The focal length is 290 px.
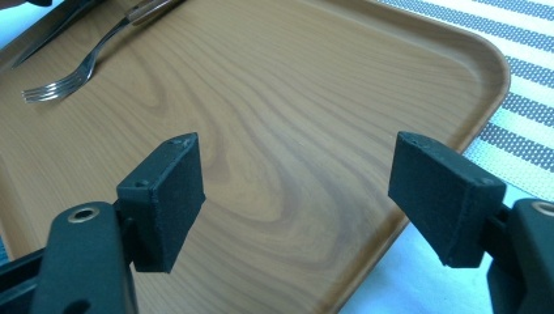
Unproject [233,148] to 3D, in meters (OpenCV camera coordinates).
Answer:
(-0.026, -0.005, 0.171)

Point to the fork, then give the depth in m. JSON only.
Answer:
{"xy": [62, 81], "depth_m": 0.239}

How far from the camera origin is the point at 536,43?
0.519 ft

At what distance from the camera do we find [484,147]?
0.140 meters

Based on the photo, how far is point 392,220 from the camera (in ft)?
0.425

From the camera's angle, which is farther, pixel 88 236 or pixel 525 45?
pixel 525 45

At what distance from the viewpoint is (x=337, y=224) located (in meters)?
0.137

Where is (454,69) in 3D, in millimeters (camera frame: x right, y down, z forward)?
(99, -49, 158)

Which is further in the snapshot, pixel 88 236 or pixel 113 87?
pixel 113 87

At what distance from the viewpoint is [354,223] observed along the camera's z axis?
13.5 cm

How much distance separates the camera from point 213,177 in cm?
16.6

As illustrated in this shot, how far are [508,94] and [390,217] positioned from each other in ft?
0.310

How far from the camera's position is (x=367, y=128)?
15.5 cm

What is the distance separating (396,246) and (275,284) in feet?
0.192

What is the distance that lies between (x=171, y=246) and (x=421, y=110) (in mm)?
139

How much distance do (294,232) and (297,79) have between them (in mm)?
97

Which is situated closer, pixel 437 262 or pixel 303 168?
pixel 437 262

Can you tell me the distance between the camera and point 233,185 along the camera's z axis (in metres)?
0.160
